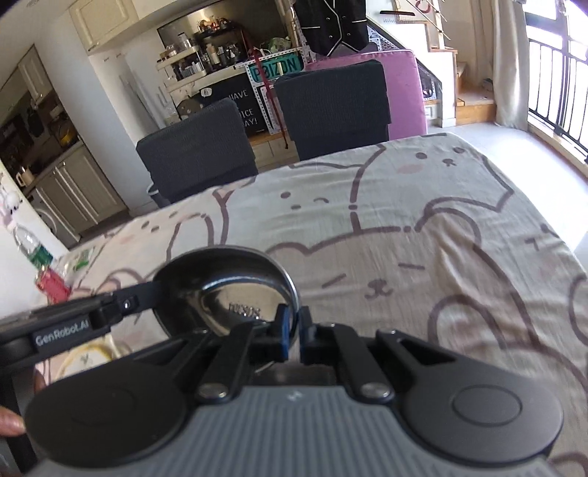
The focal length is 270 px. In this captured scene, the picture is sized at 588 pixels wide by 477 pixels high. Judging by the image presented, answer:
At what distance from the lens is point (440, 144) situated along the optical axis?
47.6 cm

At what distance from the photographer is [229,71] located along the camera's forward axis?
1.565 metres

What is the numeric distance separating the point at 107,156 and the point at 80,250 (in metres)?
1.681

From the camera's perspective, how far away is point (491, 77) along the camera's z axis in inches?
68.31

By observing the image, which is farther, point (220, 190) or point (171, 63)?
point (171, 63)

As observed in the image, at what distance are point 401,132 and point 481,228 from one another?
164.0 centimetres

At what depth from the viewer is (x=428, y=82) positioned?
1642mm

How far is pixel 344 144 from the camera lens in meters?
0.962

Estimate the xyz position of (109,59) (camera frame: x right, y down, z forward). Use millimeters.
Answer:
(-1465, -1509, 1393)

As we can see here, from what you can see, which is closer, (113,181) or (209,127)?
(209,127)

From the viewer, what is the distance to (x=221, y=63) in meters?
1.557

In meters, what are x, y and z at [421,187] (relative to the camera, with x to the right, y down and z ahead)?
(0.210, -0.101, 0.409)

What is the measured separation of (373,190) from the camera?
43.3 cm

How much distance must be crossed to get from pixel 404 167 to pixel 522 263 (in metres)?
0.272

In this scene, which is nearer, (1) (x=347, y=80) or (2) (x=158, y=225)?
(2) (x=158, y=225)

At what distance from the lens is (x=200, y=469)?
3.3 cm

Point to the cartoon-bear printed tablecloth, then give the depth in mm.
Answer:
(422, 235), 348 mm

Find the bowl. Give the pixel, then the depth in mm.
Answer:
[224,289], 192 mm

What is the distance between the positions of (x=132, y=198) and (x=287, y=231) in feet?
7.440
